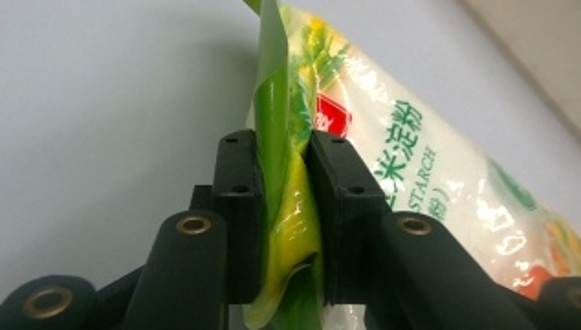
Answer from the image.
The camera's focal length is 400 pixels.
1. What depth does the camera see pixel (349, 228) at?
Estimated at 8.2 centimeters.
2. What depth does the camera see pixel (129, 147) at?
Estimated at 14.0 centimeters.
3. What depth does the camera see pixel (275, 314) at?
Estimated at 9.9 centimeters.
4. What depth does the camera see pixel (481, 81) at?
Estimated at 26.0 centimeters.
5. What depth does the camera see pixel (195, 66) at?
Estimated at 17.0 centimeters.
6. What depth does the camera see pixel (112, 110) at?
Estimated at 14.4 centimeters.
